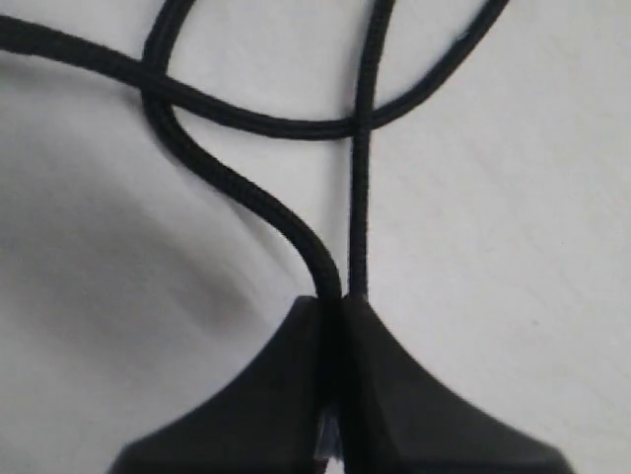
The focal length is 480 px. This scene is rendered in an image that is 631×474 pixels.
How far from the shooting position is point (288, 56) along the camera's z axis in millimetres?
168

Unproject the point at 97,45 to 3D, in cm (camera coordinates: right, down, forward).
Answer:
(-5.8, -4.6, 13.0)

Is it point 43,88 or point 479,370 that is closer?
point 43,88

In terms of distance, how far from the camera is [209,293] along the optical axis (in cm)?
16.8

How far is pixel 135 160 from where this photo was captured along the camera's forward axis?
153 millimetres

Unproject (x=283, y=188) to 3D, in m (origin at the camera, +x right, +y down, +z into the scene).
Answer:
(-0.011, -0.011, 0.174)

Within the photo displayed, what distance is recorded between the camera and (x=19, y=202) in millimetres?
143

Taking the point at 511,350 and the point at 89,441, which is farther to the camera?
the point at 511,350

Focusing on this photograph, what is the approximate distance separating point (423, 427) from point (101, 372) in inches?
5.06

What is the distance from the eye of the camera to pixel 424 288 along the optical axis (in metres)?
0.203

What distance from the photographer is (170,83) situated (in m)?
0.143

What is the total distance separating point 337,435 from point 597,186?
191 millimetres

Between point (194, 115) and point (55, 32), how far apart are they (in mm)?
45

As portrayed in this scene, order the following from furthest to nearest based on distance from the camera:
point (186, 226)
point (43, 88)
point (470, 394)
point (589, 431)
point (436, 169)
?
point (589, 431)
point (470, 394)
point (436, 169)
point (186, 226)
point (43, 88)

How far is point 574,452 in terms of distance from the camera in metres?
0.253

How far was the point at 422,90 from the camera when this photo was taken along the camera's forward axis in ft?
0.604

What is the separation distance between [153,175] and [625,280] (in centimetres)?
23.6

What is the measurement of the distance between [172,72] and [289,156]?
4.7cm

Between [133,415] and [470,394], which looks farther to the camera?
[470,394]

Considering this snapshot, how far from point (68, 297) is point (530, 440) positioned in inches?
5.42

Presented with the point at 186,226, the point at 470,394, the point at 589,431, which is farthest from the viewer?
the point at 589,431

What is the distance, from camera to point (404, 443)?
0.186 ft

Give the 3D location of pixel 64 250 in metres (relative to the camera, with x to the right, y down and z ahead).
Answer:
(-0.076, 0.010, 0.149)
